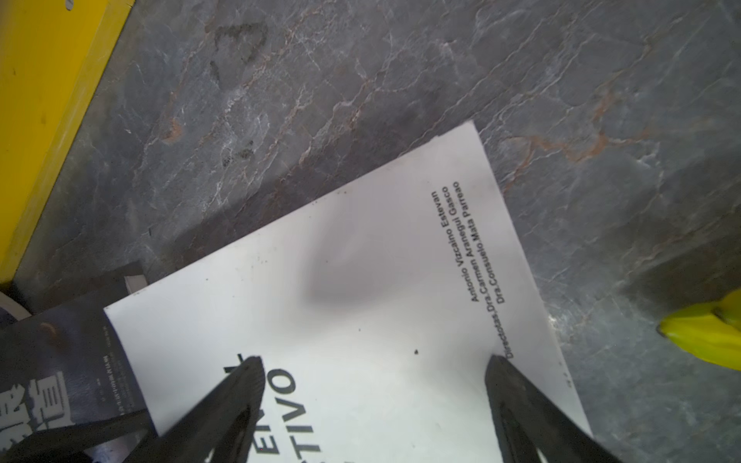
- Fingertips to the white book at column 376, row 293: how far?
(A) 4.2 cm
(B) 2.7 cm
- (B)
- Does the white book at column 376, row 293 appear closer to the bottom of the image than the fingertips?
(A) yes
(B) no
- (B)
